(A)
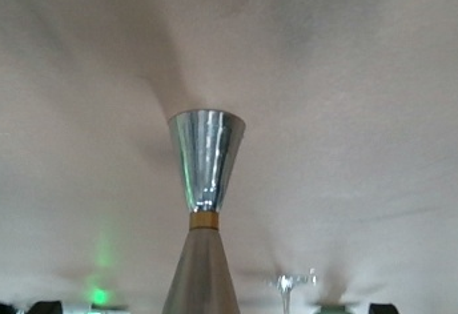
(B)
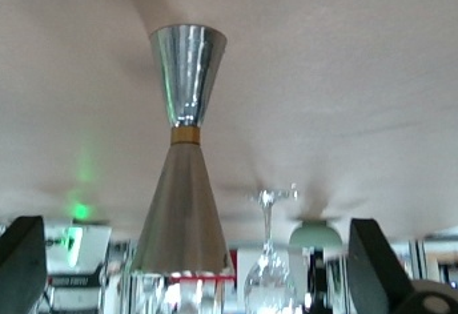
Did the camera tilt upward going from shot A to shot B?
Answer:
No
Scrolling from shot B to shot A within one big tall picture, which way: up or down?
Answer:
Up
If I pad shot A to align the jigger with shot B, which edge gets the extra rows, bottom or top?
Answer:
Bottom
